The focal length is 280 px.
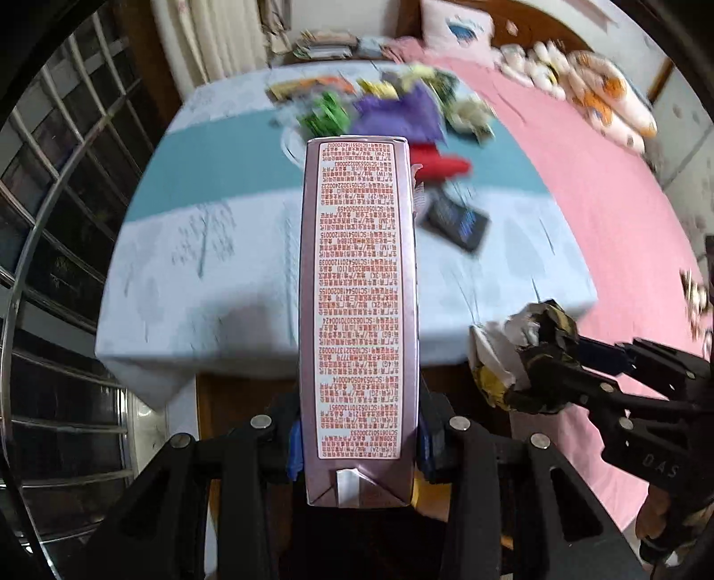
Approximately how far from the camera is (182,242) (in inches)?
10.65

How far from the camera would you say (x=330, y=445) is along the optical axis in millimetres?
77

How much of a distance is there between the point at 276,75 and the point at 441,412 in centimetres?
67.4

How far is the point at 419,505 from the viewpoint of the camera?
711mm

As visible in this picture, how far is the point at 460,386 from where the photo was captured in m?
0.863

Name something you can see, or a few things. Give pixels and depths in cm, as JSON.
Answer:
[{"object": "tall pink strawberry carton", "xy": [359, 312], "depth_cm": 8.0}]

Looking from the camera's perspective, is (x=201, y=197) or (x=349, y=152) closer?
(x=349, y=152)

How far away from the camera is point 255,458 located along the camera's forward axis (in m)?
0.060

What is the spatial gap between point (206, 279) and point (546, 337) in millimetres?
296

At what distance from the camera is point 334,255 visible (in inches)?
3.22

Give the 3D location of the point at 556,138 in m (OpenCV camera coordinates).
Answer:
(0.712, -0.577, 0.660)

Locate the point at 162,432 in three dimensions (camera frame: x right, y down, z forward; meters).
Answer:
(-0.486, 0.331, 0.501)

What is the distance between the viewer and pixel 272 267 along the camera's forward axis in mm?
263

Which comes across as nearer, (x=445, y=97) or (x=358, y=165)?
(x=358, y=165)

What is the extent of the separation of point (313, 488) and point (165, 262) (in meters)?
0.297

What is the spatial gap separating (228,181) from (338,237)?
30.6 centimetres

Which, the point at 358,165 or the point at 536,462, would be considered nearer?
the point at 536,462

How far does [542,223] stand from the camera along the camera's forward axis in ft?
1.014
